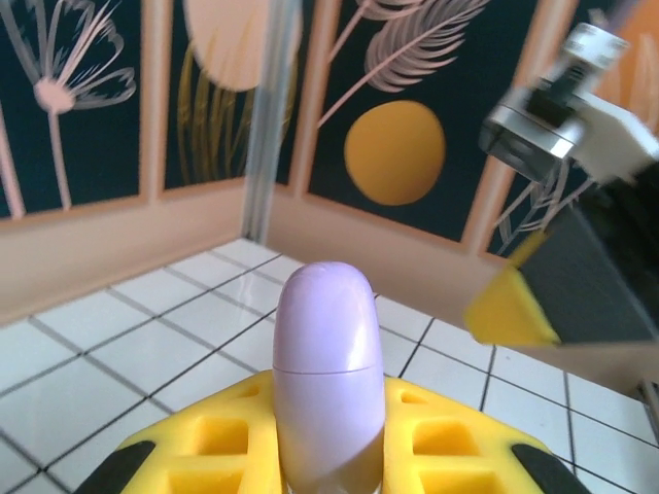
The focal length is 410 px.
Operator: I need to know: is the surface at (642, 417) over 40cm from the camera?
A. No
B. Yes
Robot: B
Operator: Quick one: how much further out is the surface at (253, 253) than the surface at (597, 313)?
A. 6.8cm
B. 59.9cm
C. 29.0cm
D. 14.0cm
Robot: B
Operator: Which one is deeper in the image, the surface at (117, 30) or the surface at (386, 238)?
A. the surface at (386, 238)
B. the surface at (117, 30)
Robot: A
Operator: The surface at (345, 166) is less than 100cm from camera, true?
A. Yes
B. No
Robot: A
